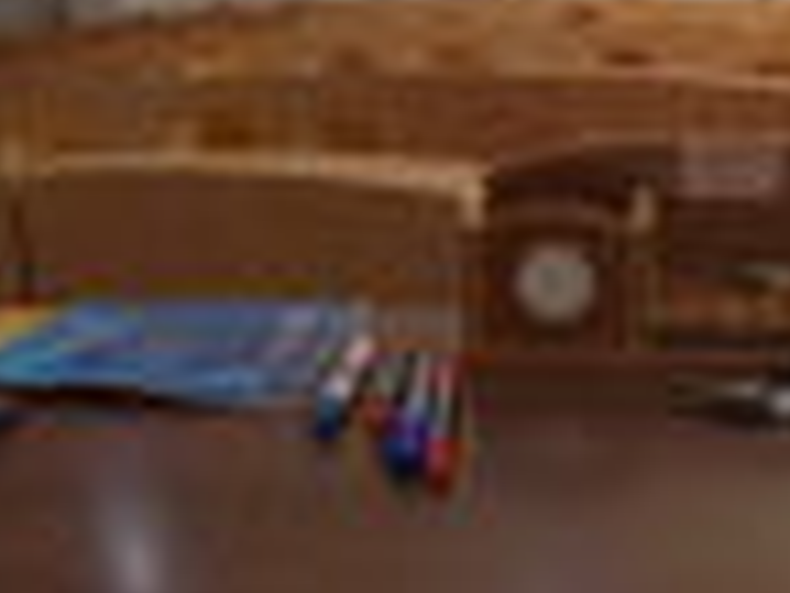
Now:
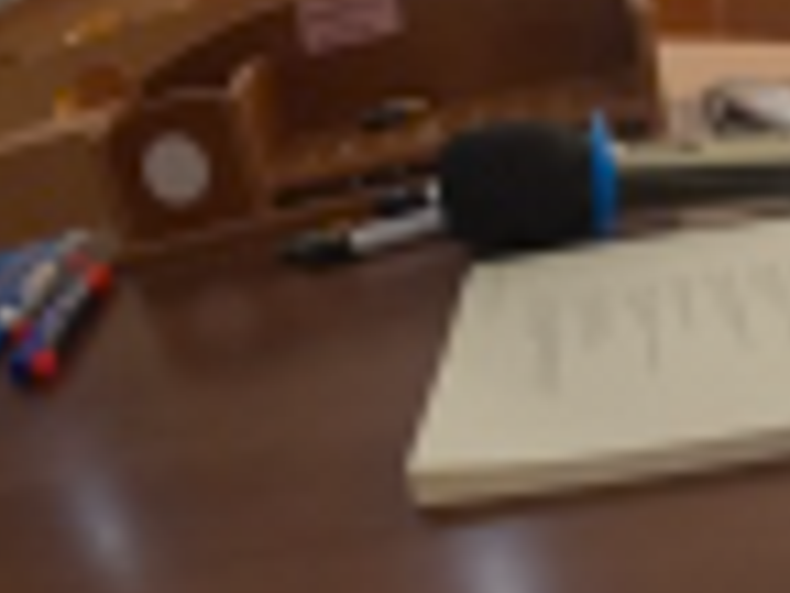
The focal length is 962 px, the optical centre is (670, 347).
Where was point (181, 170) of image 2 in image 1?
[559, 284]
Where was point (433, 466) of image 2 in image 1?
out of view
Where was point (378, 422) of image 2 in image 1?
out of view
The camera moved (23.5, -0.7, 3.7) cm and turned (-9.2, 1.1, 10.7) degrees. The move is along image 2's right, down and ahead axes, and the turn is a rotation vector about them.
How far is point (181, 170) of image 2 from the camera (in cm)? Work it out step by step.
Same point in image 1: (559, 284)
Lens distortion: too large to triangulate
Estimated depth ≈ 59.6 cm
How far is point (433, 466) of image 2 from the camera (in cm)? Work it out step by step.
Same point in image 1: out of view, so can't triangulate
Estimated depth ≈ 33.1 cm
